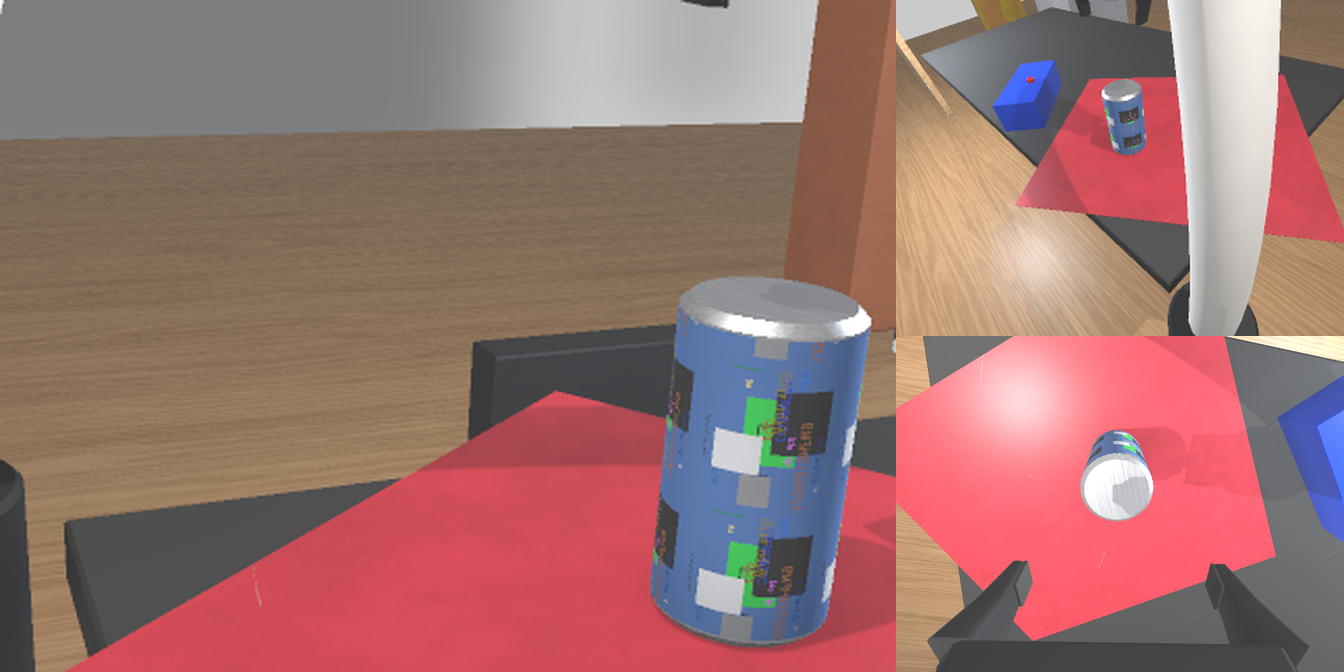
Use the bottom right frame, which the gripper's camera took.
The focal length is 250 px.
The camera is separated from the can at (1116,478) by 21cm.
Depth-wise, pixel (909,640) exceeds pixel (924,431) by 108cm.
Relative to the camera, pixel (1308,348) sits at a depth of 80cm.
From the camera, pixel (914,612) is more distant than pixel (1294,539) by 90cm.
